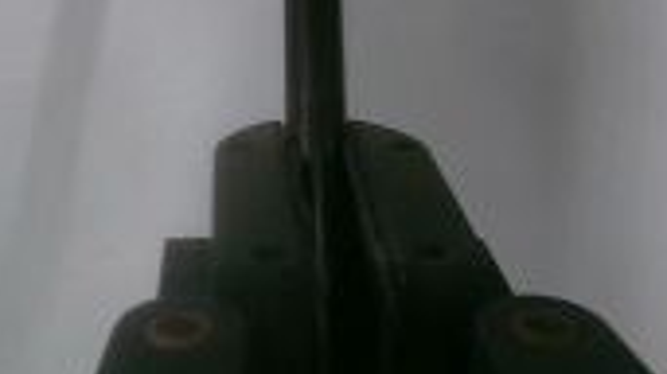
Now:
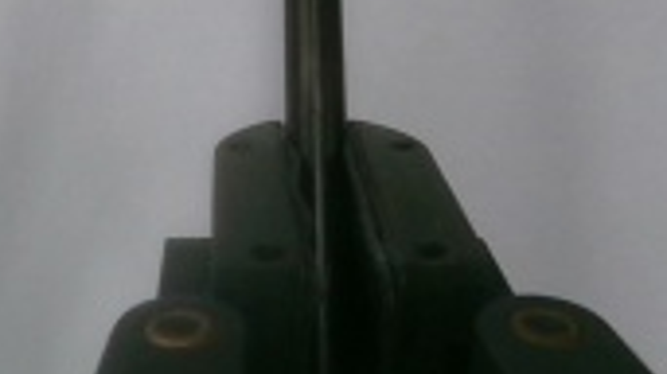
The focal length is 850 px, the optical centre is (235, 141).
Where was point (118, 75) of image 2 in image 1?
[39, 294]
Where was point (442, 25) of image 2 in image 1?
hidden
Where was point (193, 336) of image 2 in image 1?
on the gripper
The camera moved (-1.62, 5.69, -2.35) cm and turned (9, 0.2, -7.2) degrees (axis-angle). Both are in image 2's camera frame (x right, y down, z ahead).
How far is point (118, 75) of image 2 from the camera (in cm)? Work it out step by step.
Match in image 1: (39, 294)
Lens distortion: small
Without the rotation = (39, 294) rotated by (-9, -0.2, 7.2) degrees = (1, 409)
Parallax in y = 409 - 75 = 334 px
Pixels from centre = 409 - 141 = 268 px
Depth = (focal length * move down - pixels from centre * move ahead) / parallax = (850 * 5.69 - 268 * (-2.35)) / 334 = (4836.5 - (-629.8)) / 334 = 5466.3 / 334 = 16.4 cm
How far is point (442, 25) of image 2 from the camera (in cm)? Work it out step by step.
Match in image 1: hidden, so can't triangulate
Depth ~ 17.9 cm
